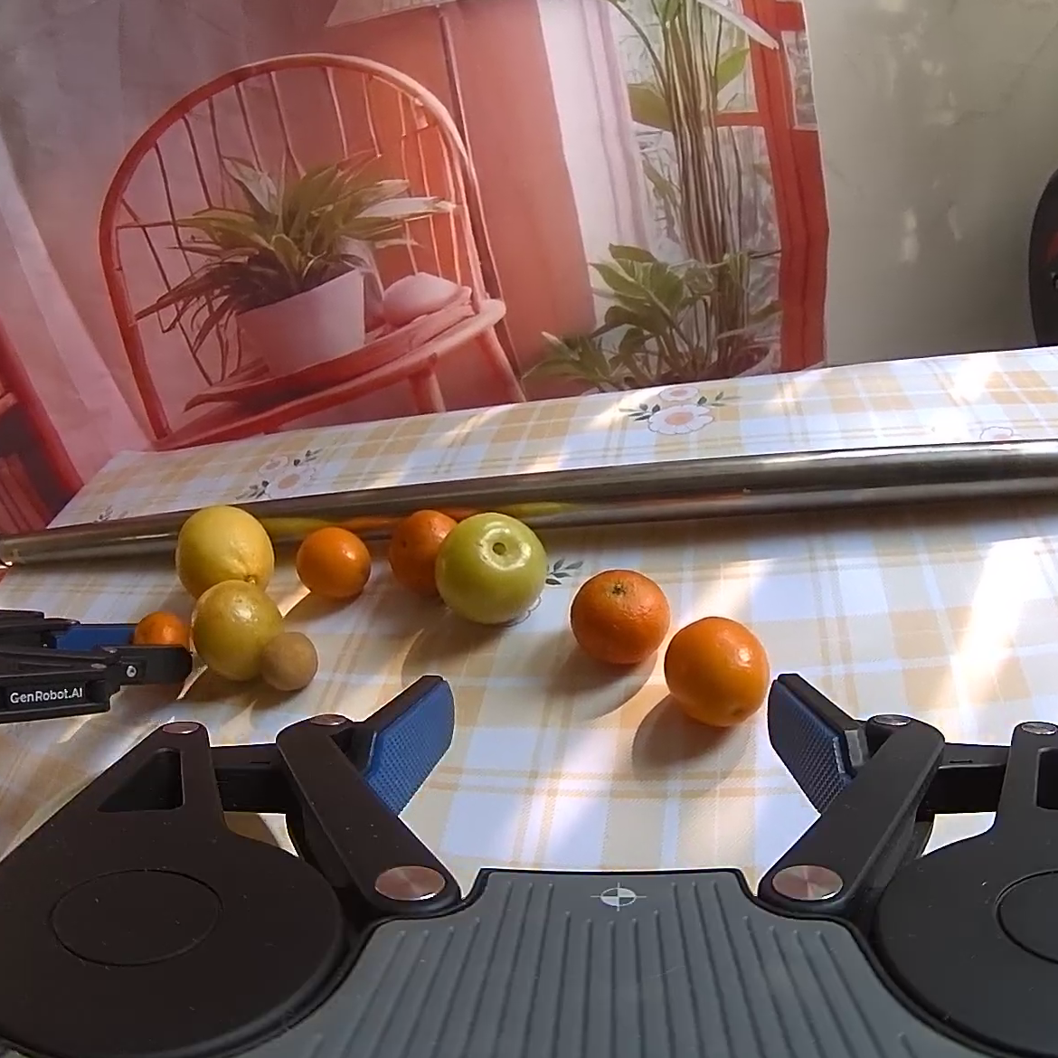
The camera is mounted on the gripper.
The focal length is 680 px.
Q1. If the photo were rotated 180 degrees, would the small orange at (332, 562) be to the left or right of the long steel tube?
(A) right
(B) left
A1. A

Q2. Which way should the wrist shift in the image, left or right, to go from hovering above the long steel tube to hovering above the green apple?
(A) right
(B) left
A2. B

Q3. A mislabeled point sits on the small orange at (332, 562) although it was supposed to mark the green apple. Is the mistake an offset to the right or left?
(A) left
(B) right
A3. A

